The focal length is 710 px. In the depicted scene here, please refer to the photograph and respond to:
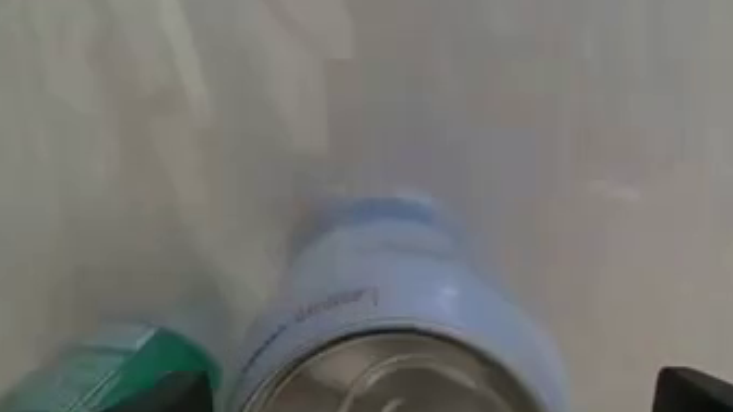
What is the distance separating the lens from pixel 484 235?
0.231m

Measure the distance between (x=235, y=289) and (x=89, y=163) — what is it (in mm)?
61

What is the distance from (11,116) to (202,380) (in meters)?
0.162

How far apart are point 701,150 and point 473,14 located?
0.086 meters

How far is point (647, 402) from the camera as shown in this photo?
0.238m

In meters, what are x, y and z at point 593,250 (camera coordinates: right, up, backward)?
(0.075, -0.015, -0.232)

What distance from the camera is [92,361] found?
0.199 meters

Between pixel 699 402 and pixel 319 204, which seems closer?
pixel 699 402

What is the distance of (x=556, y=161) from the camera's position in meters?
0.228

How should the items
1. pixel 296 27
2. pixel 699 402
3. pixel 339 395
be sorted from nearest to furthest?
pixel 699 402 < pixel 339 395 < pixel 296 27

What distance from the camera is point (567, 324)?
23.5 cm

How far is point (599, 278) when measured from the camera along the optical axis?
233 millimetres

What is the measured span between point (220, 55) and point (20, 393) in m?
0.115

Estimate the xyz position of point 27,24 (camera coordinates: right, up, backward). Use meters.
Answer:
(-0.105, 0.055, -0.223)

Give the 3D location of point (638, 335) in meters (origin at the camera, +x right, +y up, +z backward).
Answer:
(0.093, -0.044, -0.235)

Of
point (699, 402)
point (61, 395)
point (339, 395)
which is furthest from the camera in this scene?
point (61, 395)

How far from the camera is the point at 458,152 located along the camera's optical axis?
0.228 m

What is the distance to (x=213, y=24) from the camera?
8.79 inches

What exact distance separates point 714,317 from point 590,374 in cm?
4.6

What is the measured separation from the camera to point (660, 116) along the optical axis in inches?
8.91

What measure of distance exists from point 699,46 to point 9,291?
23.7 centimetres

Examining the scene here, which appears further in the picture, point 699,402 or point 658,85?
point 658,85

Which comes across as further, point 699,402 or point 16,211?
point 16,211
